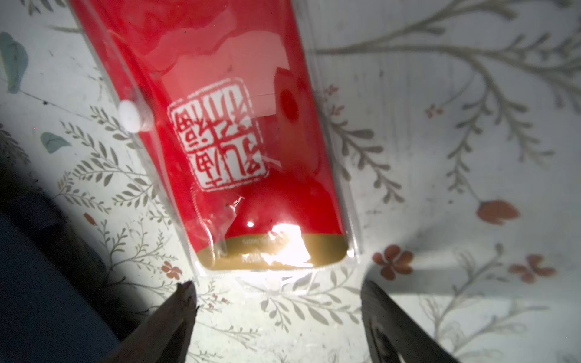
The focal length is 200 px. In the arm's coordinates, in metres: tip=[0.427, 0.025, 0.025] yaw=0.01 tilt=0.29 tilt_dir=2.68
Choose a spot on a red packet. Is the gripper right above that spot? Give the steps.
Red packet: at (204, 64)
Going straight down, the gripper lands at: (284, 270)
Error right in the picture ≈ -0.027 m
Error up in the picture ≈ 0.089 m
Picture right, in the arm's axes = (cos(yaw), sin(yaw)) = (cos(0.01), sin(0.01)) = (1.000, 0.010)
Picture up, in the arm's axes = (-sin(yaw), cos(yaw)) = (-0.010, 1.000)
Move = error right * picture right + error up * picture up = -0.027 * (1.000, 0.010) + 0.089 * (-0.010, 1.000) = (-0.028, 0.089) m
New position = tip + move = (0.427, 0.025) + (-0.028, 0.089) = (0.399, 0.114) m
Length of the move = sqrt((-0.028)^2 + 0.089^2) = 0.093 m
Lined up (within 0.02 m)? 0.093 >= 0.02, so no
